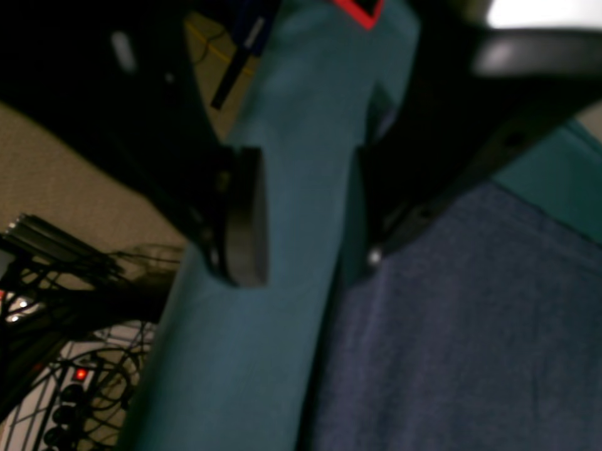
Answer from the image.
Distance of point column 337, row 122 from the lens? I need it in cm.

22.8 cm.

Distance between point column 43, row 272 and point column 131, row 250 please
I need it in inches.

6.8 in.

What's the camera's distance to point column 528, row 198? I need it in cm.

32.3 cm.

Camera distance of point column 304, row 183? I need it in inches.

8.4 in.

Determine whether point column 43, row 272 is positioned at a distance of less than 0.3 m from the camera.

No.

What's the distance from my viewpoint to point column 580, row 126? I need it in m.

0.378 m.

